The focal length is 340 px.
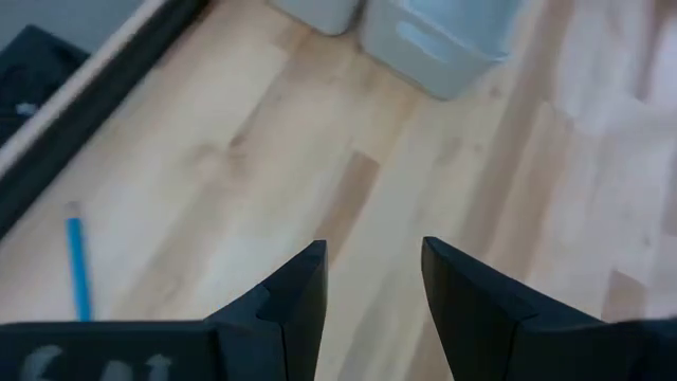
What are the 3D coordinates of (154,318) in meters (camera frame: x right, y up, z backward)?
(-0.141, -0.094, -0.257)

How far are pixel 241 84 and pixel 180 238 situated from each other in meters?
0.150

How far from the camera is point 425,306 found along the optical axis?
303 mm

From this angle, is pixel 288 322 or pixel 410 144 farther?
pixel 410 144

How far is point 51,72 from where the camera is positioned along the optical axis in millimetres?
542

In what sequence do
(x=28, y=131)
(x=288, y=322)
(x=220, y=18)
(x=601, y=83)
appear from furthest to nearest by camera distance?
(x=601, y=83), (x=220, y=18), (x=28, y=131), (x=288, y=322)

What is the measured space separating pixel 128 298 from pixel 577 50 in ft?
1.809

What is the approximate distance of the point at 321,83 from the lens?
338mm

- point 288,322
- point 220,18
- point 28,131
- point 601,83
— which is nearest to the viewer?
point 288,322

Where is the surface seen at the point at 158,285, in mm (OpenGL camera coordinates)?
(-142, -70, -263)

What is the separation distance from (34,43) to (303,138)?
0.549 meters

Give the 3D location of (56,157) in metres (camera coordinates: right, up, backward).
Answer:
(-0.220, 0.028, -0.261)

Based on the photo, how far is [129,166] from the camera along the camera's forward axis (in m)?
0.280

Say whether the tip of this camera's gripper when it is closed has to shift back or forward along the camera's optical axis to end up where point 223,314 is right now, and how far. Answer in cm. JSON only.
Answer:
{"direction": "back", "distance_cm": 4.7}

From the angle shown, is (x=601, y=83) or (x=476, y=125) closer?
(x=476, y=125)

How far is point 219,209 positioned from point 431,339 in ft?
0.698

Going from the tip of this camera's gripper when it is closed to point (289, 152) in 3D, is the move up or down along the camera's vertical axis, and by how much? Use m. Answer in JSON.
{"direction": "up", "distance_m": 0.056}

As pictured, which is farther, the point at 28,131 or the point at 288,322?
the point at 28,131

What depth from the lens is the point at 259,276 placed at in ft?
0.919

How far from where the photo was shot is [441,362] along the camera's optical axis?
0.293m

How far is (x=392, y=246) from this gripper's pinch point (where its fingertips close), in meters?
0.206

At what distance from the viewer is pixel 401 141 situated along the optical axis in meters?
0.340

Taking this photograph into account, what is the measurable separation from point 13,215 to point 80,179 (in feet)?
0.158

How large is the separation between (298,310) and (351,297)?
23.4 cm

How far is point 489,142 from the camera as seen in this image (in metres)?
0.362

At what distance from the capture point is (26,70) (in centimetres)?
53.6

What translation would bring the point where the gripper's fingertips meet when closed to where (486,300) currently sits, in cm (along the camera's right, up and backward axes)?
(1.8, -0.2, 4.2)
